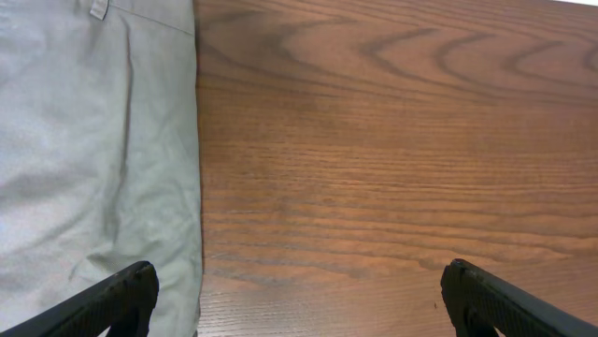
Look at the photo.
Is the grey fabric at column 100, row 155 rightward of where the gripper currently is? (Y/N)
N

Tell me how much farther the gripper must advance to line up with the grey fabric at column 100, row 155. Round it. Reply in plain English.
For the fingertips to be even with the grey fabric at column 100, row 155, the arm must advance 6 inches.

